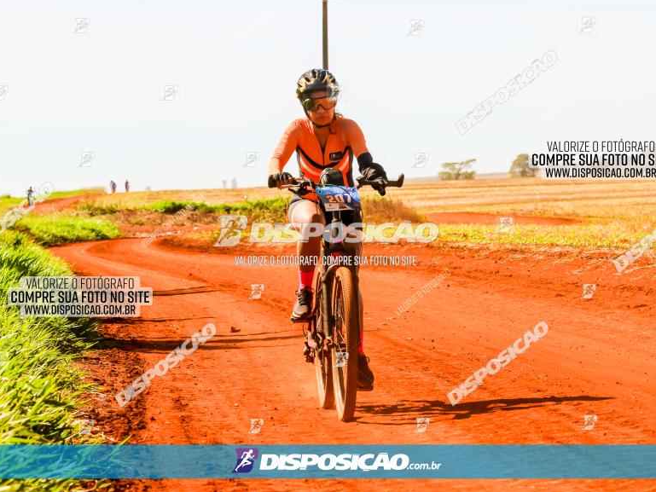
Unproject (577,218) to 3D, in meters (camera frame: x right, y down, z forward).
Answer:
(11.34, -1.24, 34.41)

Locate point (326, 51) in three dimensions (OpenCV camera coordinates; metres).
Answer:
(-0.06, -6.73, 26.27)

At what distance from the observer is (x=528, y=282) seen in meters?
13.8

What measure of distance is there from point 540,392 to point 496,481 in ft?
7.69

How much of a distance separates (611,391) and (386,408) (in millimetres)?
2056

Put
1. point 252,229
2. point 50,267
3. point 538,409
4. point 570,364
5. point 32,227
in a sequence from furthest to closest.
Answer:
point 32,227, point 252,229, point 50,267, point 570,364, point 538,409

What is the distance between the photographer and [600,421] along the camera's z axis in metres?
5.73

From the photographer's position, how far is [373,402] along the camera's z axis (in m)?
6.67

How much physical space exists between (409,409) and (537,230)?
15916 mm

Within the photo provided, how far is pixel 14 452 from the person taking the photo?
4153 mm

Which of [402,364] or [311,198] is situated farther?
[402,364]

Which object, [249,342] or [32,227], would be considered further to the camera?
[32,227]

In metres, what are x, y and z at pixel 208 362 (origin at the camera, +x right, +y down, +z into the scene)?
(-1.34, 1.31, 8.54)

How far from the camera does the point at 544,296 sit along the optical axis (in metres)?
12.6

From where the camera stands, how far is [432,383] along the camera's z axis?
723 cm

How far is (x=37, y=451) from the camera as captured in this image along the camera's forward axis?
447 centimetres

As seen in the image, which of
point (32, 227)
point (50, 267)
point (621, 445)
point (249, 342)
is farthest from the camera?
point (32, 227)

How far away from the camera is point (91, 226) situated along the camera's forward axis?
4114cm

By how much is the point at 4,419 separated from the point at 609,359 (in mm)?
6214

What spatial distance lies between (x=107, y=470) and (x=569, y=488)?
282cm

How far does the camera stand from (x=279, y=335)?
10231mm

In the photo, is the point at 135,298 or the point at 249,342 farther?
the point at 135,298

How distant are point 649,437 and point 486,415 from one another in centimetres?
122
